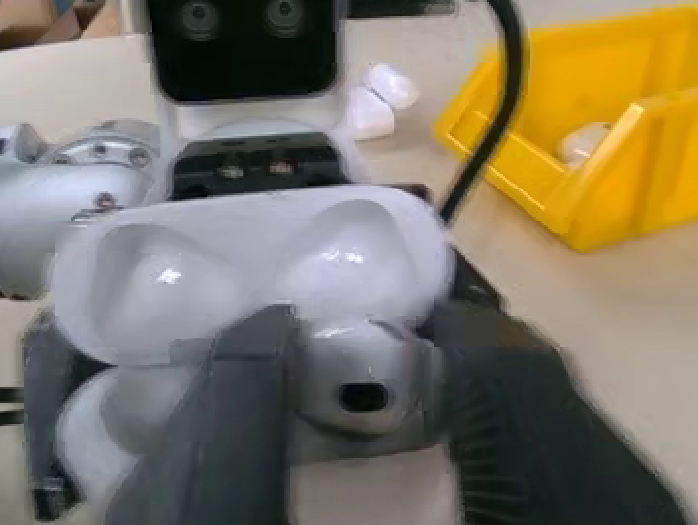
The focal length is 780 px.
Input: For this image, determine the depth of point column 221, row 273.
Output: 11 centimeters.
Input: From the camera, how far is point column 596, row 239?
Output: 39 centimeters.
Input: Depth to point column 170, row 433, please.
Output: 7 centimeters.
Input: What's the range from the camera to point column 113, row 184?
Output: 23 centimeters.
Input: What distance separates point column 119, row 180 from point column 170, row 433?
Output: 17 centimeters.
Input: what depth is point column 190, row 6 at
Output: 16 centimeters.
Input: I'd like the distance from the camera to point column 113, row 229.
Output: 10 centimeters.
